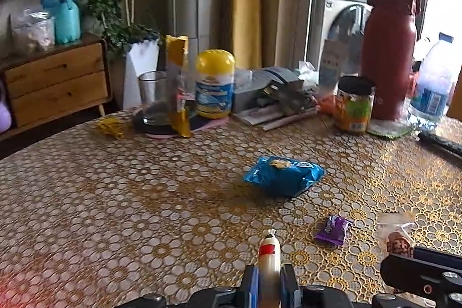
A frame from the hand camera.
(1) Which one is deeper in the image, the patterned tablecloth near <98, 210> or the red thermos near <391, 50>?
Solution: red thermos
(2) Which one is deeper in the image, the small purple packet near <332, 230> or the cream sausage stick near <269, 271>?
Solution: small purple packet
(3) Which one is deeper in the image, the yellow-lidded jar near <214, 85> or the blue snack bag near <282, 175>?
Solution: yellow-lidded jar
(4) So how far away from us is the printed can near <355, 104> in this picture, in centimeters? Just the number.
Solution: 47.6
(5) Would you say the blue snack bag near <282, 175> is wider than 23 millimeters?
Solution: Yes.
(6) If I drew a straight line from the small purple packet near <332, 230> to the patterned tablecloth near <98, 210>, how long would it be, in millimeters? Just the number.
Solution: 255
